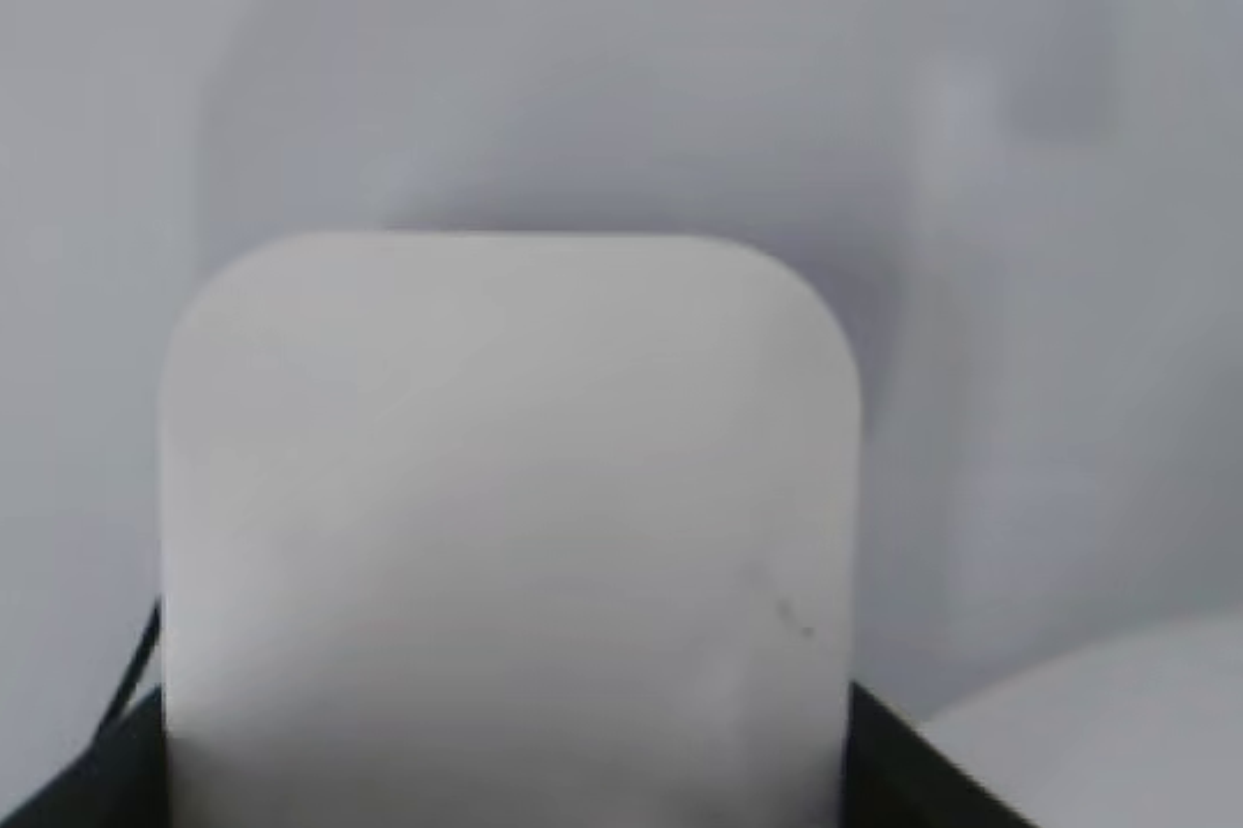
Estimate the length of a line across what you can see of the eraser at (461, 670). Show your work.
True span ≈ 6.0 cm
Opposite edges: (162, 670), (849, 670)
Apparent span = 849 - 162 = 687 px
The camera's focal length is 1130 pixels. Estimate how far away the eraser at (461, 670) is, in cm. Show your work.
Depth = focal length * true span / apparent span = 1130 * 6.0 / 687 = 9.9 cm
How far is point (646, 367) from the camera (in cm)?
9.7
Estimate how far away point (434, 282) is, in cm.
9.6
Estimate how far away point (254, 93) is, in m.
0.132
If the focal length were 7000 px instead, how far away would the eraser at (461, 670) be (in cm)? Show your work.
Depth = focal length * true span / apparent span = 7000 * 6.0 / 687 = 61.1 cm
